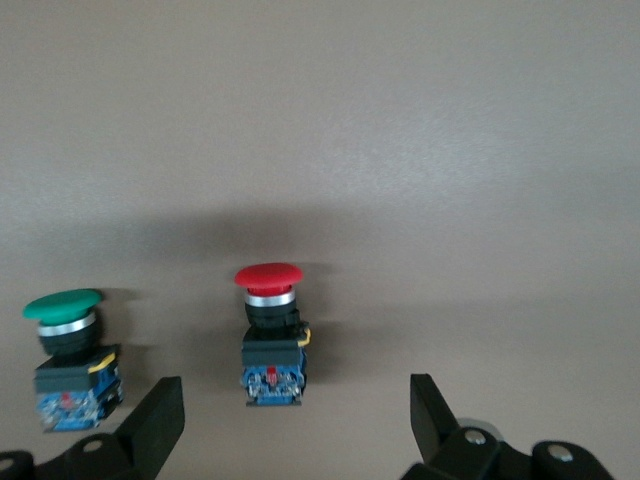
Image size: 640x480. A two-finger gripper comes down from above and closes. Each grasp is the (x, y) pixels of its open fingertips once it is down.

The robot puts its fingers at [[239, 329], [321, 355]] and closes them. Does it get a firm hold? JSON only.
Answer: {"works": true}

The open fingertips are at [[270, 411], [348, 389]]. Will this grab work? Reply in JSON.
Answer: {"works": false, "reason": "slips"}

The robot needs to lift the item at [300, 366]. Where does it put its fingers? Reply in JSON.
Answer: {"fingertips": [[232, 329], [328, 325]]}

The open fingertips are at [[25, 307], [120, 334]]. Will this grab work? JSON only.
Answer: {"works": true}

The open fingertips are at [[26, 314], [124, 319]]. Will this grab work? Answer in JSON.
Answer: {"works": true}

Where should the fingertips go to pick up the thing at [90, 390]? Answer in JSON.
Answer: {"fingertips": [[41, 356], [131, 351]]}

